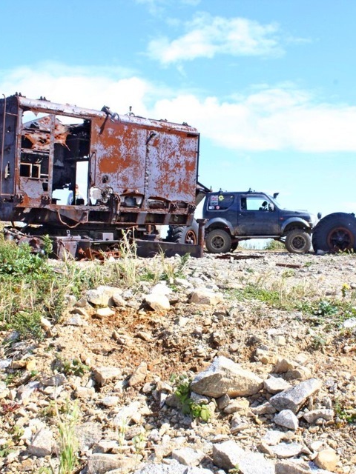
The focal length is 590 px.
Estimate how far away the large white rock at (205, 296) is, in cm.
520.3
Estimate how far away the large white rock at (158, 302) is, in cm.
512.5
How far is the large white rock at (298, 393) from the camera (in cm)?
354.5
